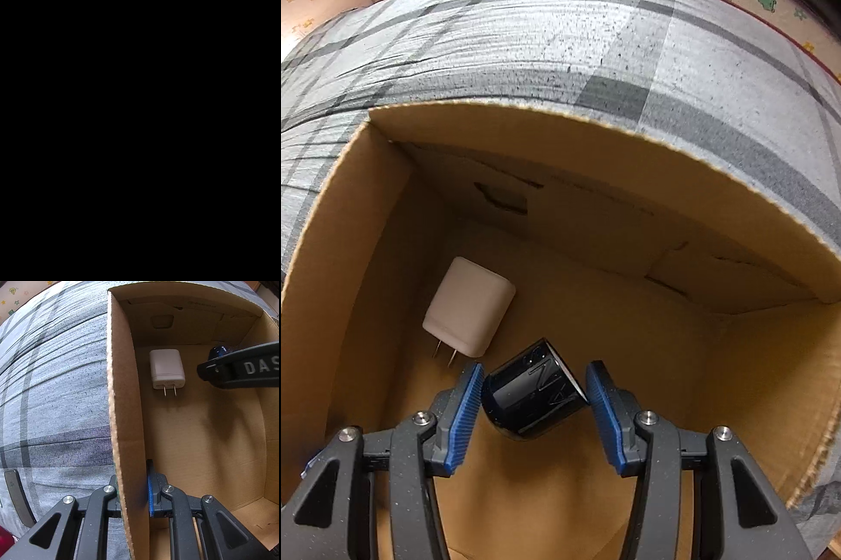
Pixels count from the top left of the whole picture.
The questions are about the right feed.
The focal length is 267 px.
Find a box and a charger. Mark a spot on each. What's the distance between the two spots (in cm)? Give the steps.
Box: at (326, 268), depth ≈ 9.2 cm
Charger: at (470, 308), depth ≈ 14.9 cm
Difference across the image ≈ 6.1 cm
Depth difference = 14.9 − 9.2 = 5.7 cm
Straight-line distance = √(difference across the image² + depth difference²) = √(6.1² + 5.7²) = 8.3 cm
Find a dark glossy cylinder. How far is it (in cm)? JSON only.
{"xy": [528, 397], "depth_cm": 10.1}
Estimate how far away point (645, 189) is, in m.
0.074
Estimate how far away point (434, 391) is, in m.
0.173
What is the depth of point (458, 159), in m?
0.100
